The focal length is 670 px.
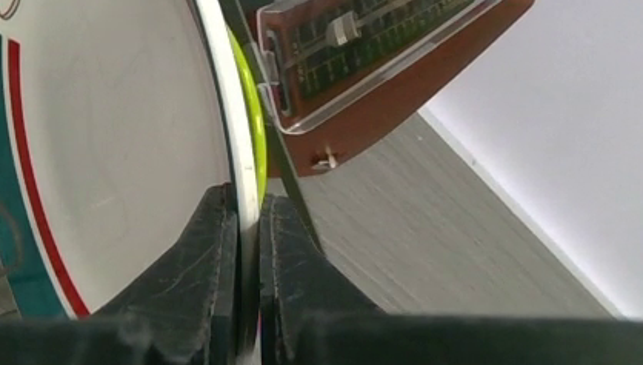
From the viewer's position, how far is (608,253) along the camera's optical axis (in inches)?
24.92

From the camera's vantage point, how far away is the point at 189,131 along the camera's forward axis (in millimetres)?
175

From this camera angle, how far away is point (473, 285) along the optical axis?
543mm

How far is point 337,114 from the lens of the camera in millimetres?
370

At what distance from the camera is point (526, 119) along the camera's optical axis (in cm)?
55.5

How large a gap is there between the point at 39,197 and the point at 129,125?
0.255ft

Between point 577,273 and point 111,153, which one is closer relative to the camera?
point 111,153

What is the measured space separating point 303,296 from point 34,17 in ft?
0.617

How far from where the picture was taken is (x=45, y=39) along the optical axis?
229 mm

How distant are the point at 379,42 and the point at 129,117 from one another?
0.169 metres

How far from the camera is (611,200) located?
0.588 metres

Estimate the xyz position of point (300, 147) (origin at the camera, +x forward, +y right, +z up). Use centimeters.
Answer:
(39.9, -1.3, 2.2)

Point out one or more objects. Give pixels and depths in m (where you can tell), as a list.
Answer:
- lime-green plate [256, 122]
- brown metronome [383, 37]: 0.335 m
- white teal-rimmed plate [85, 100]: 0.221 m

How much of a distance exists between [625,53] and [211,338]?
48.5 centimetres

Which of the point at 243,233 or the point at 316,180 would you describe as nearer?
the point at 243,233

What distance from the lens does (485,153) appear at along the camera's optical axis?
1.941ft

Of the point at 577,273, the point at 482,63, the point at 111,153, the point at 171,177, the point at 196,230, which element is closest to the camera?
the point at 196,230

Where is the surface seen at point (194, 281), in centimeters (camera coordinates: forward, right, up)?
(9.2, -1.8, -1.3)
